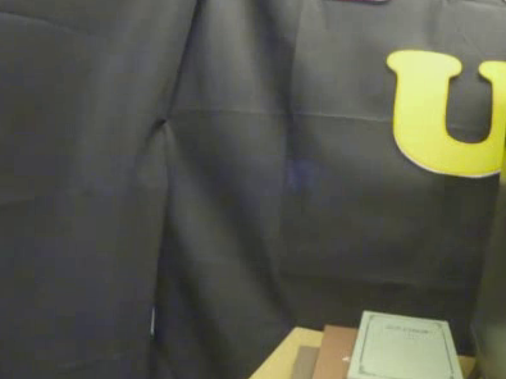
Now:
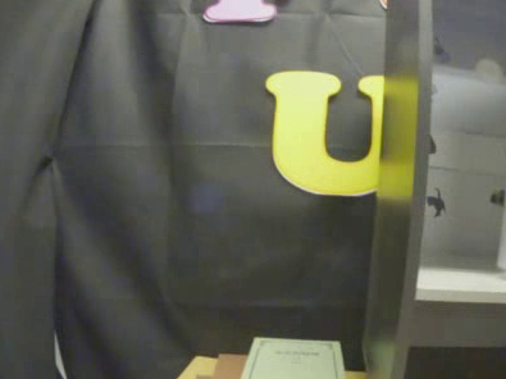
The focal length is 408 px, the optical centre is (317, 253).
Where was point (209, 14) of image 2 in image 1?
out of view
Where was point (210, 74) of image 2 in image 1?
[330, 48]
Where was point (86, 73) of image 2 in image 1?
[201, 40]
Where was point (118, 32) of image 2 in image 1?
[233, 2]
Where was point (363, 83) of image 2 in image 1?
[483, 68]
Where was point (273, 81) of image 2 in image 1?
[394, 59]
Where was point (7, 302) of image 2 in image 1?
[108, 261]
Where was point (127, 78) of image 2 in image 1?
[245, 47]
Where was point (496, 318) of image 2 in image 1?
out of view
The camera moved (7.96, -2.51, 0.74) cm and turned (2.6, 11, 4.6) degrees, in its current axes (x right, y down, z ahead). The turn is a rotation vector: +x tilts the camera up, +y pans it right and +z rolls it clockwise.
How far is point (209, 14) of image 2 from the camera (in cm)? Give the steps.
Match in image 1: out of view, so can't triangulate
Estimated depth ≈ 86.8 cm
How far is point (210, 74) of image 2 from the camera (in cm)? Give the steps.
Match in image 1: (330, 48)
Lens distortion: too large to triangulate
Estimated depth ≈ 88.2 cm
